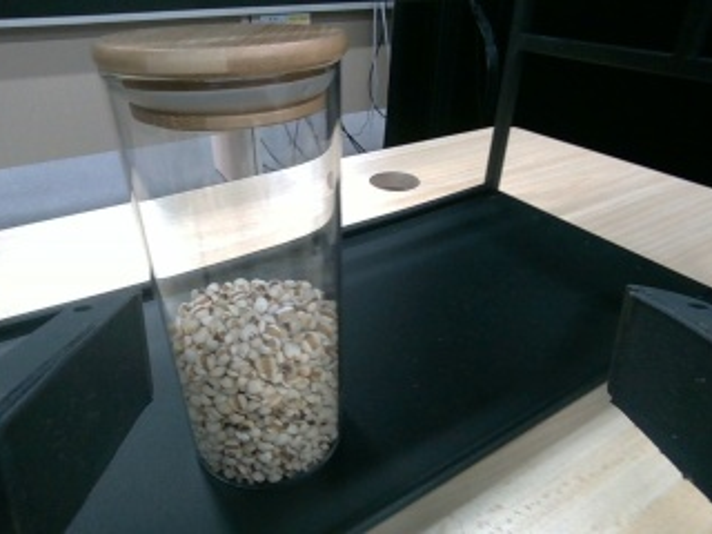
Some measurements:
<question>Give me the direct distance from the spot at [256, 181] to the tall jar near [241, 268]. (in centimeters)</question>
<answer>2.6</answer>
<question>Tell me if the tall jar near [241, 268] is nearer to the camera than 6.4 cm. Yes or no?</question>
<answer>No.</answer>
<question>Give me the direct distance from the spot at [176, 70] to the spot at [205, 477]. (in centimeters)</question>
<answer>15.1</answer>
